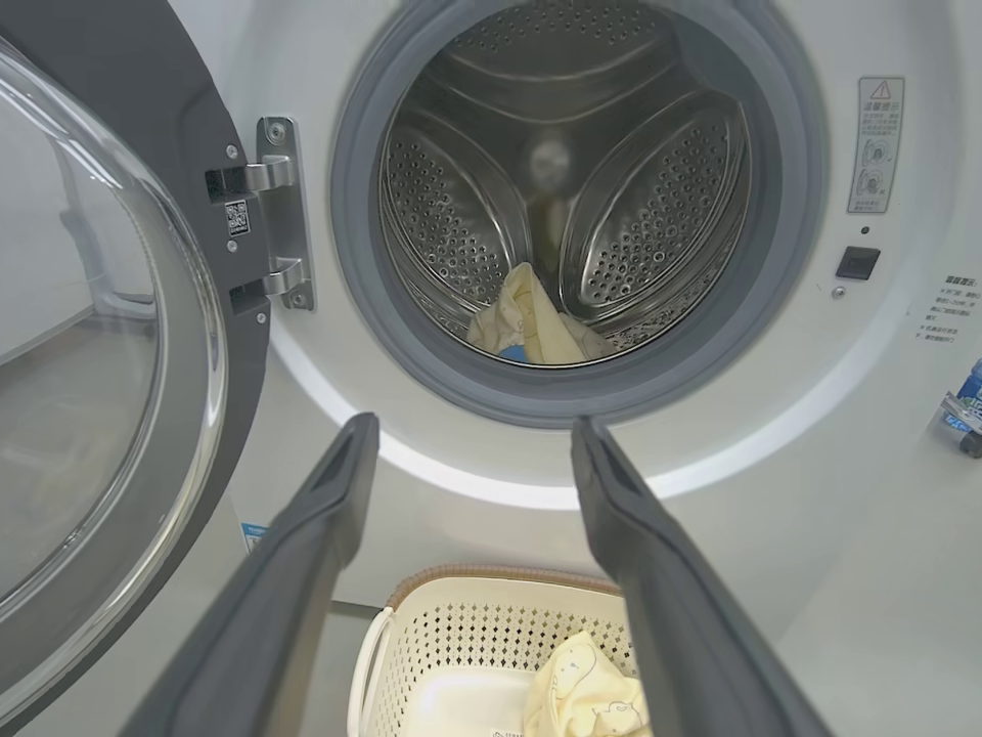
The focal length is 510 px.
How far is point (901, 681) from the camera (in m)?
0.538
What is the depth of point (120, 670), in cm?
49.5
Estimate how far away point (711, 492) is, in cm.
41.9
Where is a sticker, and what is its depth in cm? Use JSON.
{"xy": [881, 88], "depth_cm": 27.5}
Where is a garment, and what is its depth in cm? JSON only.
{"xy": [585, 702], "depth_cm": 43.3}
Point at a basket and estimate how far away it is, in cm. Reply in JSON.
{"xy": [467, 631], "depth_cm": 50.1}
